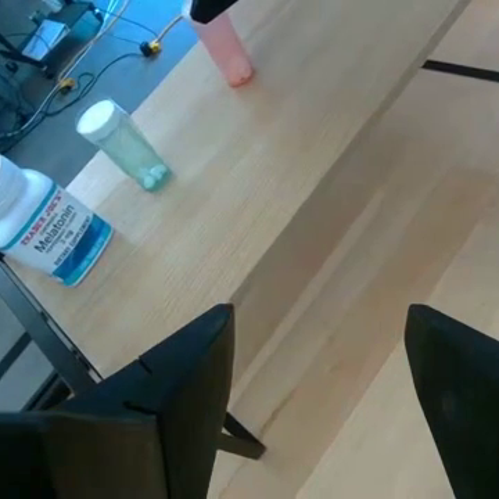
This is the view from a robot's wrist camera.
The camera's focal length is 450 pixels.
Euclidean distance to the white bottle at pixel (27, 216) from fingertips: 21 centimetres
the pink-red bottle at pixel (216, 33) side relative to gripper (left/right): Left
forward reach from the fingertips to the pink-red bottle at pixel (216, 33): 23 centimetres
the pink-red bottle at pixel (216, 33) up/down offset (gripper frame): 9 centimetres up
